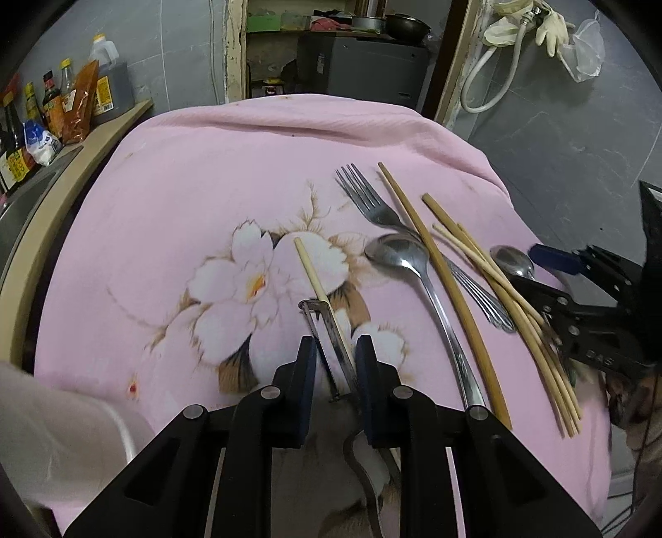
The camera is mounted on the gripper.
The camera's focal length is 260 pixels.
- How much farther from the camera is the pink flowered cloth at pixel [206, 198] than the metal peeler at pixel [326, 335] in mm? Leave out the unit.
= 47
- is the pale chopstick at pixel [312, 272] nearer to camera compared to the fork at pixel [364, 198]
Reply YES or NO.
= YES.
- What's the depth to the small spoon at pixel [511, 260] in mm? Leave out the unit.
= 171
- Report the point-to-point distance between the small spoon at pixel [511, 260] and the large spoon at pixel [396, 253]. Answer in mm. Leave out the unit.
= 106
- For this image, determine the depth of the large spoon at pixel [396, 253]. Answer in mm. Leave out the unit.
= 163
